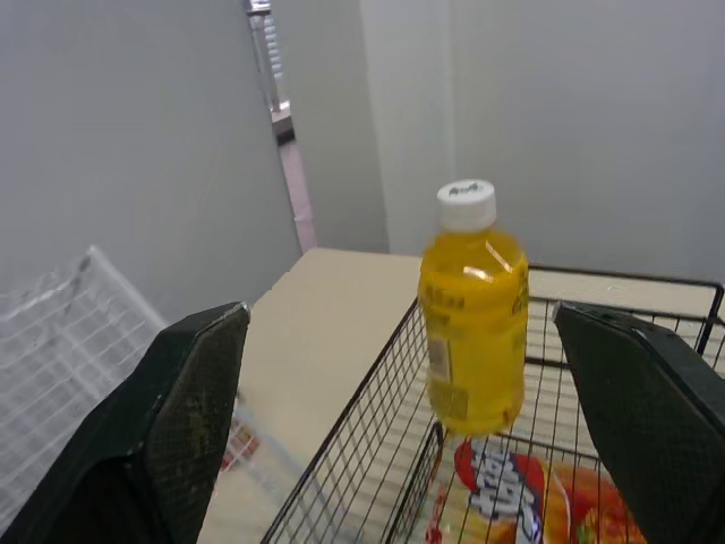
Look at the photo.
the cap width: 28mm
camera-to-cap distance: 216mm
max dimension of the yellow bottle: 149mm
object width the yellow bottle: 56mm
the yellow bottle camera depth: 223mm
